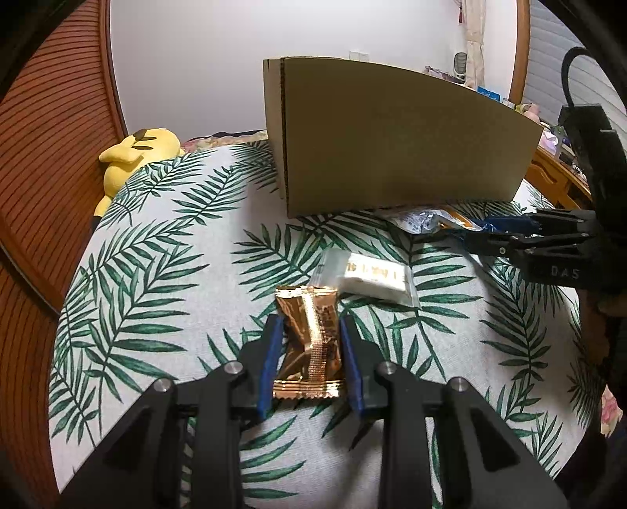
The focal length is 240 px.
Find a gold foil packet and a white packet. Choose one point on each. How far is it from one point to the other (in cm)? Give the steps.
Gold foil packet: pixel (312, 372), depth ~ 10.2 cm
White packet: pixel (351, 273), depth ~ 14.0 cm
Gap across the image ~ 4.9 cm
Depth gap = 14.0 - 10.2 = 3.8 cm
Total distance = sqrt(gap across the image**2 + depth gap**2) = sqrt(4.9**2 + 3.8**2) = 6.2 cm
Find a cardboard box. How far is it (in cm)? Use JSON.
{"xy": [360, 135], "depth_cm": 14.7}
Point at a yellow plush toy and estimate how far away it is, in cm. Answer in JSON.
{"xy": [149, 145], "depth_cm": 68.2}
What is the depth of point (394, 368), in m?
0.08
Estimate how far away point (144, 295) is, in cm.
13.9
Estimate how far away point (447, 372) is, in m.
0.11
